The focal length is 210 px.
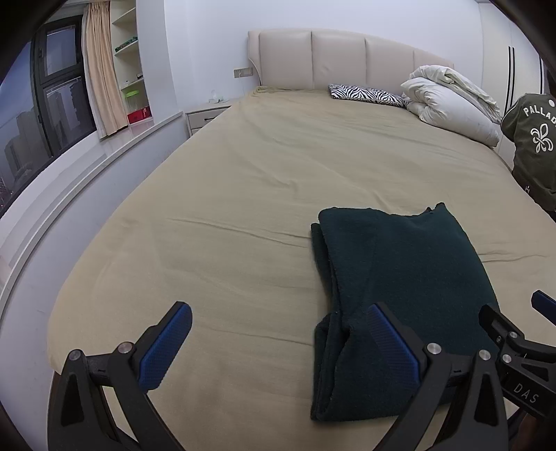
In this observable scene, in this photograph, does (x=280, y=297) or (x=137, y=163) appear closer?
(x=280, y=297)

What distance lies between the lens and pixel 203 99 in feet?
5.566

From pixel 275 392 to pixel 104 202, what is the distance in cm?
119.9

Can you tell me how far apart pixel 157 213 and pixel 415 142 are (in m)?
0.874

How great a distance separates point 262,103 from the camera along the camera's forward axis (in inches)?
41.61

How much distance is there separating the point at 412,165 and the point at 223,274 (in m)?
0.561

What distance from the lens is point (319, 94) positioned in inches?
55.45

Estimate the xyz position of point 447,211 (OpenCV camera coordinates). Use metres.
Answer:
(0.323, -0.051, 0.308)

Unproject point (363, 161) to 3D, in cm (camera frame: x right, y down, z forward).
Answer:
(22.2, -19.9, 49.3)

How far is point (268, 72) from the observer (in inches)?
56.30

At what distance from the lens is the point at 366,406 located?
0.393ft

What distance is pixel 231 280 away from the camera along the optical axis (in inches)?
10.02

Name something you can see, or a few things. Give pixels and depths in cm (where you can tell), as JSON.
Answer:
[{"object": "dark green knitted garment", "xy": [400, 278], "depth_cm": 21.8}, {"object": "nightstand", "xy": [205, 118], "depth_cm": 152.8}, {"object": "zebra-print pillow", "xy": [365, 94], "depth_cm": 122.3}, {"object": "headboard", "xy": [330, 59], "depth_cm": 126.0}, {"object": "beige bed", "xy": [243, 194], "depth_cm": 39.1}, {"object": "white folded duvet", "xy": [452, 104]}]

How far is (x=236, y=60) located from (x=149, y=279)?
2080mm

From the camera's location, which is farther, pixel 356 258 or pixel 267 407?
pixel 356 258

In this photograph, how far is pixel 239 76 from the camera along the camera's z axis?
1.551 meters

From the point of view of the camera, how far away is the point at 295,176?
0.435 meters
